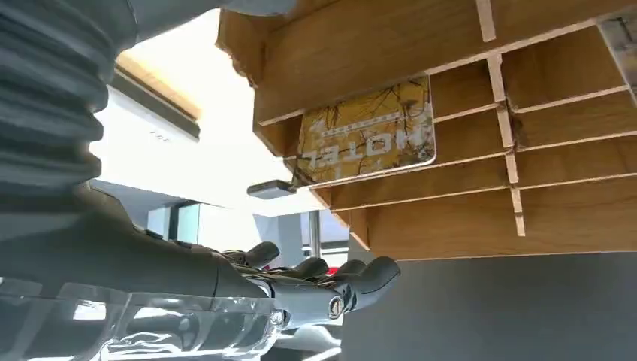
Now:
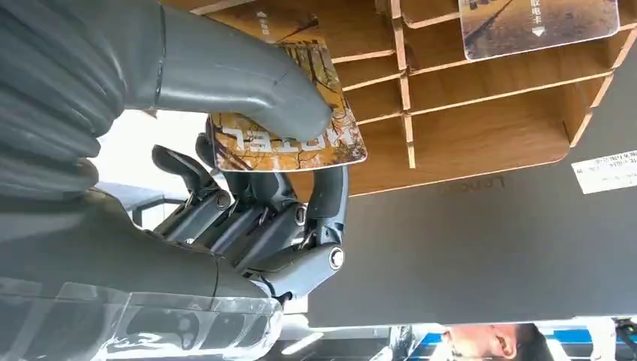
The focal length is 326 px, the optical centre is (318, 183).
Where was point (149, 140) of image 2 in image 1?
[190, 156]
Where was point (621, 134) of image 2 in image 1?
out of view
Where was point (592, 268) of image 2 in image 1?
out of view
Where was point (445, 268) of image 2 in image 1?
[509, 341]
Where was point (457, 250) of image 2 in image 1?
[525, 322]
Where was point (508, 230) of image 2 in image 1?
[593, 307]
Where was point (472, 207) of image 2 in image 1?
[546, 272]
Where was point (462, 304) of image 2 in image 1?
out of view
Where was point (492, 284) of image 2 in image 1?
out of view
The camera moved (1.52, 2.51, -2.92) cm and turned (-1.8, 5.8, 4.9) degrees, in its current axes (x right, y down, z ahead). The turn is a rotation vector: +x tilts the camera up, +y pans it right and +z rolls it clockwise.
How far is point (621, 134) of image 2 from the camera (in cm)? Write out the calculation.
Same point in image 1: out of view, so can't triangulate
Estimated depth: about 27.1 cm
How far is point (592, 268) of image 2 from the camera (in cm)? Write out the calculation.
Same point in image 1: out of view, so can't triangulate
Estimated depth: about 25.2 cm
